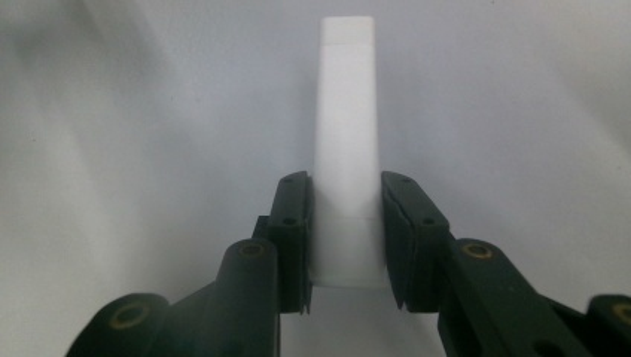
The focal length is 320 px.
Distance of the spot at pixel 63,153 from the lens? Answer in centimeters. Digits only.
15.0
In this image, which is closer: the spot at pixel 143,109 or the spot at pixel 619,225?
spot at pixel 619,225
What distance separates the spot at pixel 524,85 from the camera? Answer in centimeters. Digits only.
13.5
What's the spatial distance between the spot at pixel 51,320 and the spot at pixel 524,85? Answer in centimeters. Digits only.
21.8
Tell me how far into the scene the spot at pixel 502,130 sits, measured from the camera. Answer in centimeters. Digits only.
13.1
